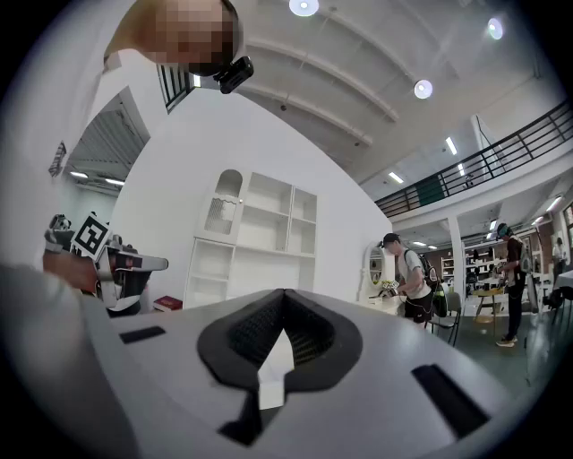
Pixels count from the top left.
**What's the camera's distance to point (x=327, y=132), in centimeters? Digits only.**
432.0

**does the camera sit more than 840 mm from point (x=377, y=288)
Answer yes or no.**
Yes

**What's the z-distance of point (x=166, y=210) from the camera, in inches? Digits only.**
37.1

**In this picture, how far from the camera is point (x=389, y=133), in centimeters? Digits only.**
359.6

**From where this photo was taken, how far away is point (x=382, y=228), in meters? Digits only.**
2.034

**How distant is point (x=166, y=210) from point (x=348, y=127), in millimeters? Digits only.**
5669

